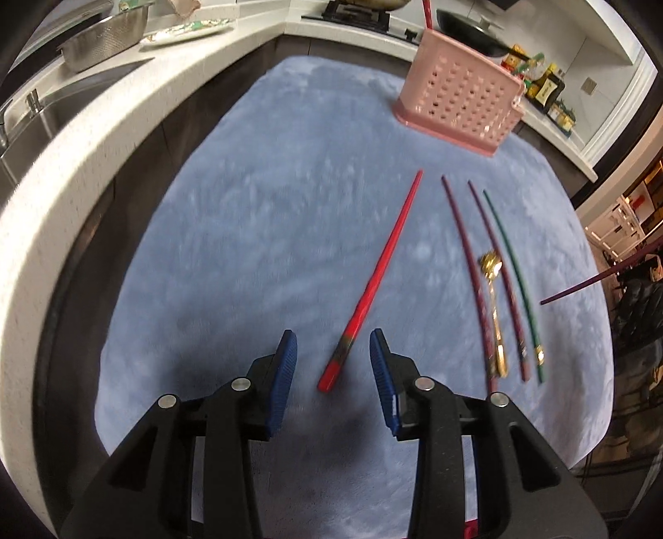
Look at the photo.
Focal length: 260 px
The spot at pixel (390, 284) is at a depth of 18.9 cm.
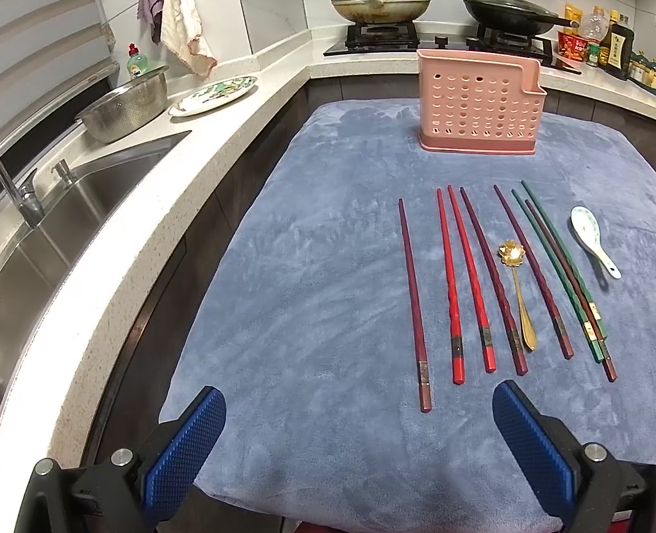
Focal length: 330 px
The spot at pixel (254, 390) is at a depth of 25.2 cm.
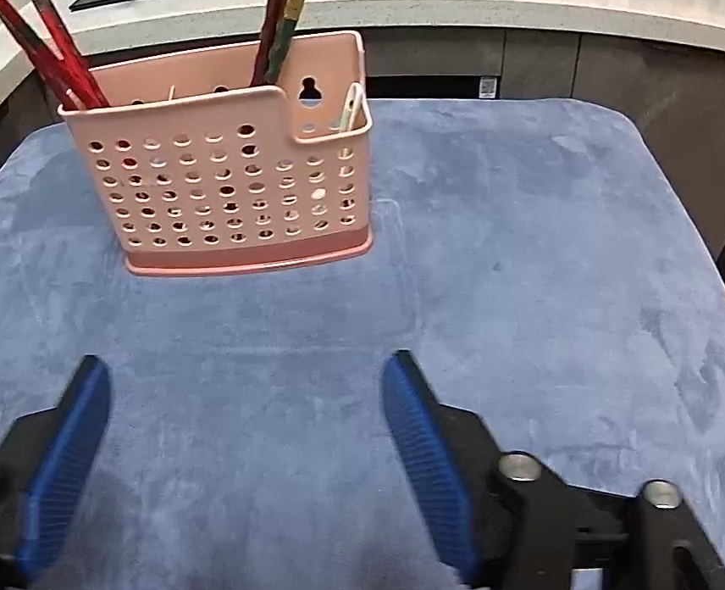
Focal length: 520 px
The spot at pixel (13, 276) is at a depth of 36.2 cm.
